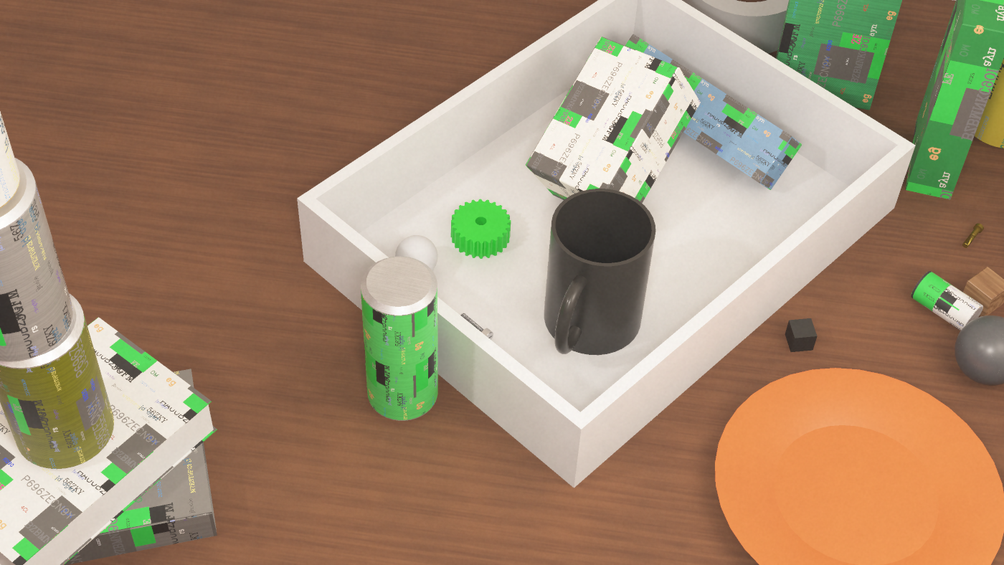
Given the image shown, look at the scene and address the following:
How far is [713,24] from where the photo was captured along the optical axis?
1.317m

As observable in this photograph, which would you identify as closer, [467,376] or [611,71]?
[467,376]

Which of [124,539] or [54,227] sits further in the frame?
[54,227]

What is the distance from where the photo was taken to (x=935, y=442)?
3.673ft

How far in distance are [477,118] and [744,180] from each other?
23.6 centimetres

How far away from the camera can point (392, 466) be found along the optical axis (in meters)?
1.104

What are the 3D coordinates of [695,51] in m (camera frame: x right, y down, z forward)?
(0.172, -0.206, 1.345)

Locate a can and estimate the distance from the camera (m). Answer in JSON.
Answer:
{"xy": [400, 337], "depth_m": 1.048}

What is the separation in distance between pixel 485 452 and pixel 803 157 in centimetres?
41.4

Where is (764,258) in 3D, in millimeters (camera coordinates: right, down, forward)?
(199, -18, 1145)

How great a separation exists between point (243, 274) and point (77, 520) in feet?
0.927

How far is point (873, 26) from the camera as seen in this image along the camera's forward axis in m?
1.291

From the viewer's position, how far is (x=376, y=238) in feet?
4.074

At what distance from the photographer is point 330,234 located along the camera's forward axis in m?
1.161

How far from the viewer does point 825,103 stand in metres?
1.263

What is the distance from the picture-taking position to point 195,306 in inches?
47.01

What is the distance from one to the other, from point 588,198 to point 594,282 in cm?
7.3

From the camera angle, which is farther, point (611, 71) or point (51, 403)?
point (611, 71)
